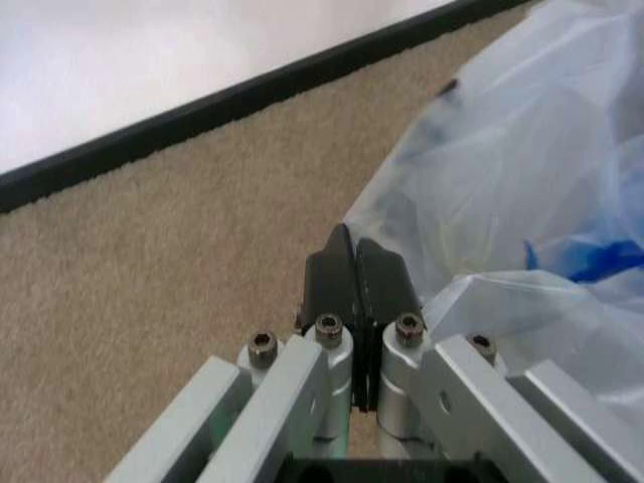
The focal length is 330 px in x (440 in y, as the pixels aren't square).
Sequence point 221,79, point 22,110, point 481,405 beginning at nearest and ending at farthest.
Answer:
point 481,405 → point 22,110 → point 221,79

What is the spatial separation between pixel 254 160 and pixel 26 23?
0.267m

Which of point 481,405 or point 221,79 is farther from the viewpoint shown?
point 221,79

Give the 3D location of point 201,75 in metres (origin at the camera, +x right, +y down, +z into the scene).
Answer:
(-0.157, -0.169, 0.437)

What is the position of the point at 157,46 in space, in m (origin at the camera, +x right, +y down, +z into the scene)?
(-0.188, -0.172, 0.378)

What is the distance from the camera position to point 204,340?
42.0 cm

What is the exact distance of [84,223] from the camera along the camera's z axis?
44.8 cm

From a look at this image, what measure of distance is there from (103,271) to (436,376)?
0.473 metres

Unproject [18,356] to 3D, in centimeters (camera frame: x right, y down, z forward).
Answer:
(-36.1, 10.1, 39.1)

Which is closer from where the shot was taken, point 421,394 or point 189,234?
point 421,394

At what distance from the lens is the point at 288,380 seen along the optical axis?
71 mm

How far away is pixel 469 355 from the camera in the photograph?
7.5 cm

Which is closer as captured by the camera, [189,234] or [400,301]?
[400,301]

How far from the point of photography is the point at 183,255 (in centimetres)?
44.9

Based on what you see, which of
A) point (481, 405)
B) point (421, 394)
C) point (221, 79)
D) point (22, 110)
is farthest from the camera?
point (221, 79)

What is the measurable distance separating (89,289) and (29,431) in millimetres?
130

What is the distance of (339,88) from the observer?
545 mm

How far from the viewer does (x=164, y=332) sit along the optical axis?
1.369 feet

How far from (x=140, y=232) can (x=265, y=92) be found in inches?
9.38

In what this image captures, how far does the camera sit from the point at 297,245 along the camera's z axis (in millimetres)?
469

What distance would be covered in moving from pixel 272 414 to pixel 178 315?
1.323 ft

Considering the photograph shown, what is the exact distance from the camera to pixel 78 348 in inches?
15.75

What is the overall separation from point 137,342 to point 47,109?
9.03 inches
